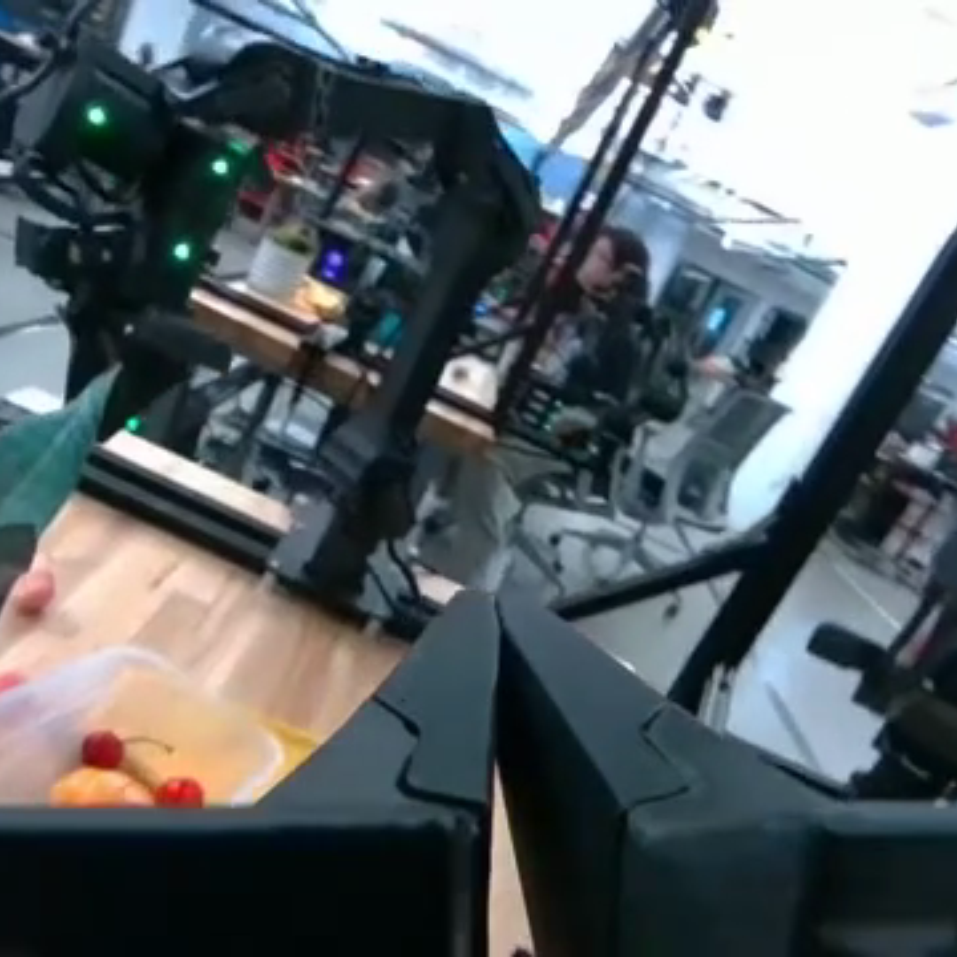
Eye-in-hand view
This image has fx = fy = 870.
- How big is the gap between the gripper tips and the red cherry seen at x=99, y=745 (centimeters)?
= 44.5
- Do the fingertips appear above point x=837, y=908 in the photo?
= yes
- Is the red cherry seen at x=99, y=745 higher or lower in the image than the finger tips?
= lower
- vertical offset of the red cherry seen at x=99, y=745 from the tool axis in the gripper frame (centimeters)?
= down: 25.0
